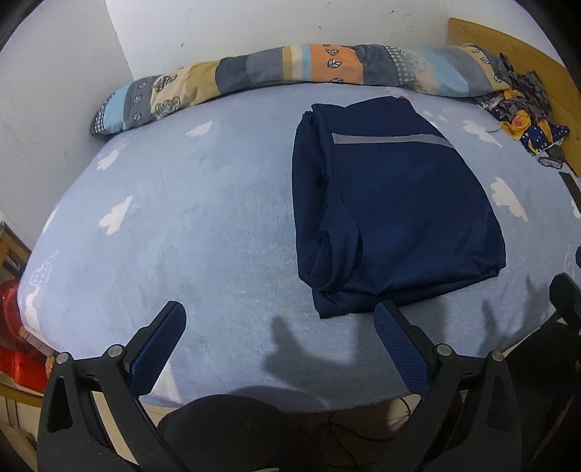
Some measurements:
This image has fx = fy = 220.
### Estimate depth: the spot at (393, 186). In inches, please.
Approx. 8.5in

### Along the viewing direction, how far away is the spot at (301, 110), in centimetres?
Approx. 46.0cm

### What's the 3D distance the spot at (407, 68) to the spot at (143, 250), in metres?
Approx. 0.829m

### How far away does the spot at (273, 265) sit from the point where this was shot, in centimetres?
Approx. 22.9cm

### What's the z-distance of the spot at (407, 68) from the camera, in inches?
Approx. 18.2in

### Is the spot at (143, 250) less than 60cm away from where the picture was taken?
Yes

